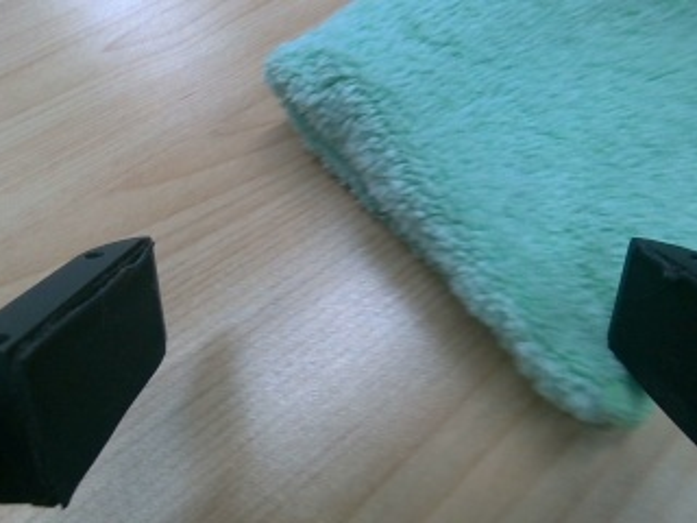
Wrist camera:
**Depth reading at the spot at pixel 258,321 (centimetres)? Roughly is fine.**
Approximately 12 cm

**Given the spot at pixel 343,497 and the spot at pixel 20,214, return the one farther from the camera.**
The spot at pixel 20,214

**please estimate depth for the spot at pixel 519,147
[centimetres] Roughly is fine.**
Approximately 10 cm

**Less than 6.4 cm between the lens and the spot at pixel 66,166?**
Nope

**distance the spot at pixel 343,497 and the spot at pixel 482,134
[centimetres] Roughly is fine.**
Approximately 8 cm

